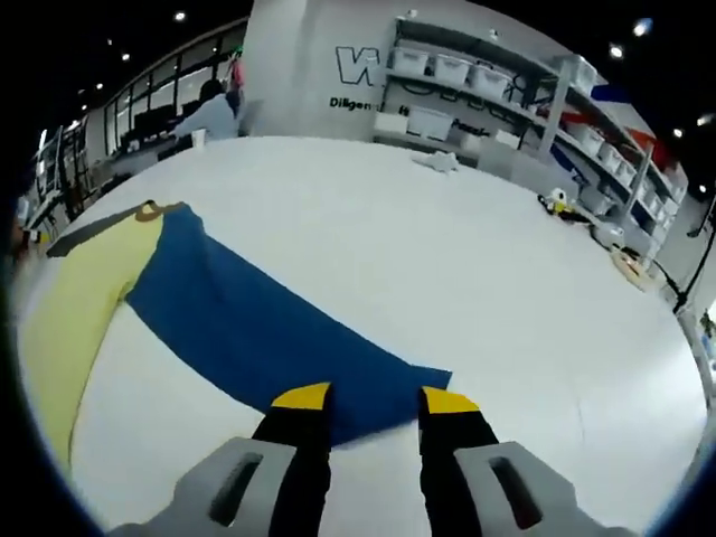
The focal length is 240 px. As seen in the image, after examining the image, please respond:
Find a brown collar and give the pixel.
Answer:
[157,210]

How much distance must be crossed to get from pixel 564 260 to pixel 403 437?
1.510 ft

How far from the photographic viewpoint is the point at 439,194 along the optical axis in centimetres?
46.4

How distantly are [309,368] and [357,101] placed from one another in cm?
266.2

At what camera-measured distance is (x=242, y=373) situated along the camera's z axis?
0.453 feet

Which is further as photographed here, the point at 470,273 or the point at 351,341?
the point at 470,273

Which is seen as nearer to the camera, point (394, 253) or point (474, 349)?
point (474, 349)

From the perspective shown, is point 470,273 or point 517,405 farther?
point 470,273

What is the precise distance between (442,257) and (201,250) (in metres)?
0.286

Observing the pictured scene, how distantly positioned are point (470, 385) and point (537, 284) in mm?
211

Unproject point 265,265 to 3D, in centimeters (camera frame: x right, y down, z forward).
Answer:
(-10.8, -1.5, 22.6)

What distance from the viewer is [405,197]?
1.367ft

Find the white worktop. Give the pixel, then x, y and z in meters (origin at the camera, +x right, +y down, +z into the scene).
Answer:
(470,269), at (0.122, -0.013, 0.273)

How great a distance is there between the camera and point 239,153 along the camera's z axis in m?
0.582

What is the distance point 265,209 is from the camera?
1.030 feet

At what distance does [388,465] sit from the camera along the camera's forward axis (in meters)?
0.110

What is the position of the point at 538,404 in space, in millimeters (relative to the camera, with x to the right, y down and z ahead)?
(143, 106, 144)

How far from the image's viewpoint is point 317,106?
202.5 centimetres

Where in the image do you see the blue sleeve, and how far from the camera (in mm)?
[257,331], 164 mm

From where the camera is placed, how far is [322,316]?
187mm
